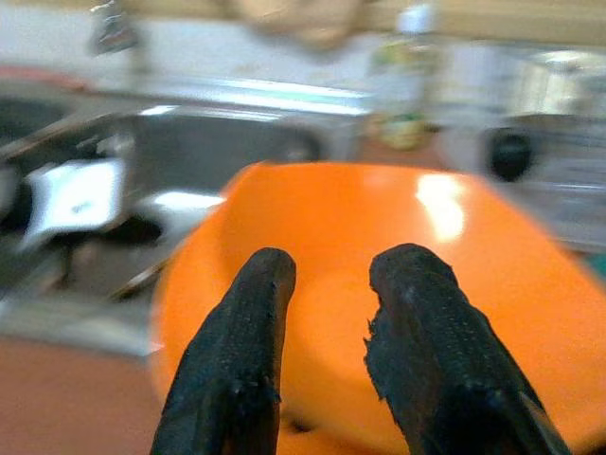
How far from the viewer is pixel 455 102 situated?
0.545 meters

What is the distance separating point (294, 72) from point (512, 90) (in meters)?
0.300

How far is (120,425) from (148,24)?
59.7 centimetres

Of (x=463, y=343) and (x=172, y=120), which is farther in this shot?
(x=172, y=120)

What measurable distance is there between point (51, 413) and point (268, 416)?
0.566ft

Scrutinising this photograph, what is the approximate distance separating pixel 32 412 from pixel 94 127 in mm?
436

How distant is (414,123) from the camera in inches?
17.79

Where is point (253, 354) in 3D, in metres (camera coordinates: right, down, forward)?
(-0.008, 0.022, 0.063)

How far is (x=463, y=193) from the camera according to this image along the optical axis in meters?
0.247

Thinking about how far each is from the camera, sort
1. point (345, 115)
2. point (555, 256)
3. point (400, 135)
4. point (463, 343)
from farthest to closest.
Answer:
point (345, 115)
point (400, 135)
point (555, 256)
point (463, 343)

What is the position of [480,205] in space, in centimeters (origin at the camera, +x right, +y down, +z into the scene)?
(11.2, -1.1, 23.9)

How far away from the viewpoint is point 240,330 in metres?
0.067

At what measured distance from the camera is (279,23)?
0.536 meters

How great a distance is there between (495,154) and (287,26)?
0.347m

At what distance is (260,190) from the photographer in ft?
0.769

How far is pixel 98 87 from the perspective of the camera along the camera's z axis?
605 mm

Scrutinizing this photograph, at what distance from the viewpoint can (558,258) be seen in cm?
19.6

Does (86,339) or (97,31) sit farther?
(97,31)

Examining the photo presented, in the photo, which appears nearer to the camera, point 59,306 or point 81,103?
point 59,306

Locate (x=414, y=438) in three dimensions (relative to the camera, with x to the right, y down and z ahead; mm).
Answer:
(21, 40, 71)

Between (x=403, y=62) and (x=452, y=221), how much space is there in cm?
25.7

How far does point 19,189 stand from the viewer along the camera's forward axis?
0.232 m

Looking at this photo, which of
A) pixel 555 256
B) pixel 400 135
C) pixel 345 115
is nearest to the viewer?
pixel 555 256
